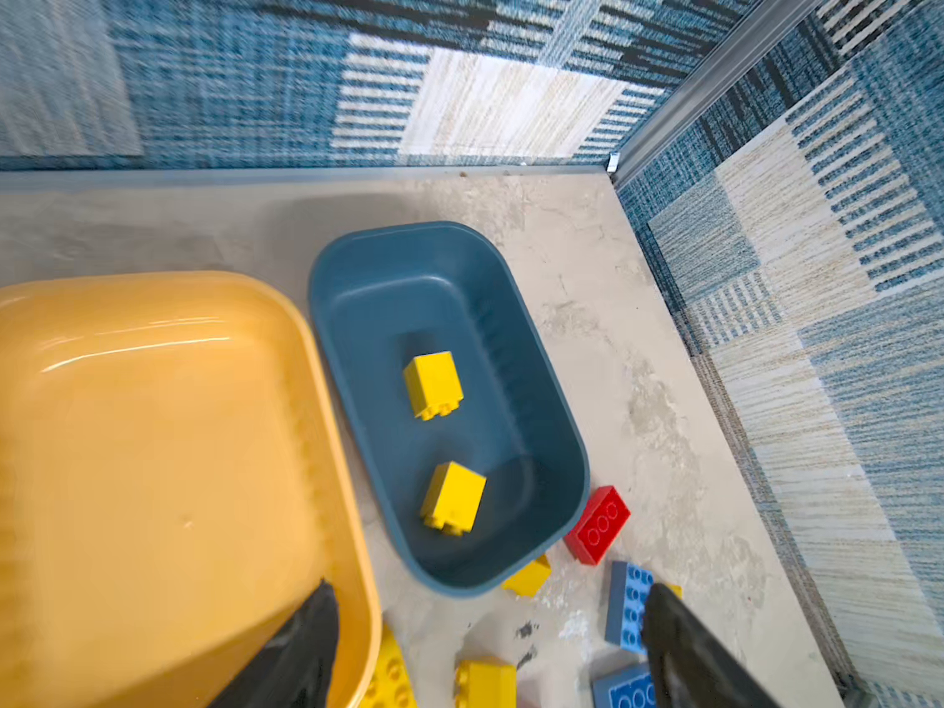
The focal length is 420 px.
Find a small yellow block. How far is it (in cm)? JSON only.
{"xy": [486, 683], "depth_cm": 29.2}
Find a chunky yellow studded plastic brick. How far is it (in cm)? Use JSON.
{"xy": [457, 485], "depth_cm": 31.0}
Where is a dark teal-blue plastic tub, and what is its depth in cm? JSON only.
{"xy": [411, 290], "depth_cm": 37.4}
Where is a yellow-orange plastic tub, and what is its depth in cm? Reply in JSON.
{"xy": [136, 517], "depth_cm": 24.4}
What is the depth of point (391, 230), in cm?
31.0
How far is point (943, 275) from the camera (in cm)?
39.5
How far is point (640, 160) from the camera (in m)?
0.602
